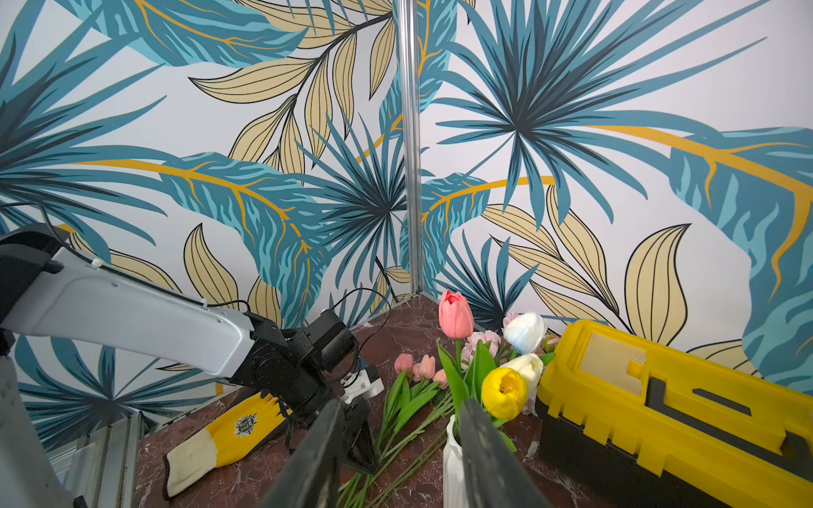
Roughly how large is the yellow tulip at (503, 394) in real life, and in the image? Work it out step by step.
Physical size ≈ 3.7 cm
Edges: (501, 418), (507, 368)
Size in pixels = √((507 − 501)² + (418 − 368)²) = 50 px
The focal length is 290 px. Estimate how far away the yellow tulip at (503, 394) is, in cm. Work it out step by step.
Distance from the camera = focal length × physical size / size in pixels = 290 × 3.7 / 50 = 21.5 cm
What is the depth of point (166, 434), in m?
0.55
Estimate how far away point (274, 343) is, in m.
0.34
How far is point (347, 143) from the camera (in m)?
0.69
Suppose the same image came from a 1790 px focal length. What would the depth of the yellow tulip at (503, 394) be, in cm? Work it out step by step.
Distance from the camera = focal length × physical size / size in pixels = 1790 × 3.7 / 50 = 132.5 cm
